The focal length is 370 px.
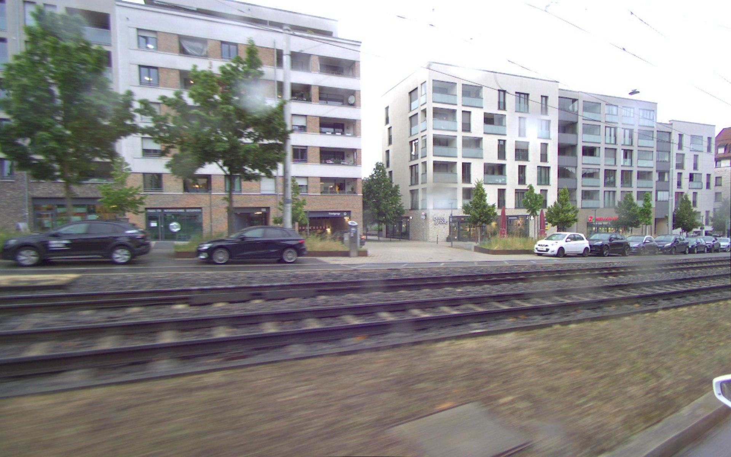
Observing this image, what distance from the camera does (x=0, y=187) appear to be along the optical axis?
1113 inches

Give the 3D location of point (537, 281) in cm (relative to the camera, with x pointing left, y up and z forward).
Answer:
(-462, -131, 1027)

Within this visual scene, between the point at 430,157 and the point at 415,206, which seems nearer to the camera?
the point at 430,157

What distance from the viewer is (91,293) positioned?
734 centimetres

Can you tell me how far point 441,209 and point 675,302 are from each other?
36.5 m

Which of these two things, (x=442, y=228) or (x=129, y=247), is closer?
(x=129, y=247)

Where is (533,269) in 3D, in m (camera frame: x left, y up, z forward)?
(-5.95, -1.31, 13.44)

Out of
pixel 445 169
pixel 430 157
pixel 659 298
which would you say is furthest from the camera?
pixel 445 169

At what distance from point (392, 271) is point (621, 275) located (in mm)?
7486

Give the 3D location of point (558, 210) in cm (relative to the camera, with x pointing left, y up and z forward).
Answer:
(-2006, 211, 3948)

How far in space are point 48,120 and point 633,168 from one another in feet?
214

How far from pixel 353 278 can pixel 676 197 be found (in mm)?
55403

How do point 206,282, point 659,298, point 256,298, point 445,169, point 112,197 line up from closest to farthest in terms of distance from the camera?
point 256,298 < point 659,298 < point 206,282 < point 112,197 < point 445,169

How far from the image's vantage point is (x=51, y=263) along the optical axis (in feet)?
43.7

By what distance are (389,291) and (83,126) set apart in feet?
47.2

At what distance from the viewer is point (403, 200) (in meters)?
47.5

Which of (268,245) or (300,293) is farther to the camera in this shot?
(268,245)

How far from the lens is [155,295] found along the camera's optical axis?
769 cm

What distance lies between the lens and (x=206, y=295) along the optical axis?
320 inches

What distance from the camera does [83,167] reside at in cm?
1678

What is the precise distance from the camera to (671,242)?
30810mm

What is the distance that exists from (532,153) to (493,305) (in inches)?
1801

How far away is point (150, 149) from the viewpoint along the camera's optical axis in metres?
32.1
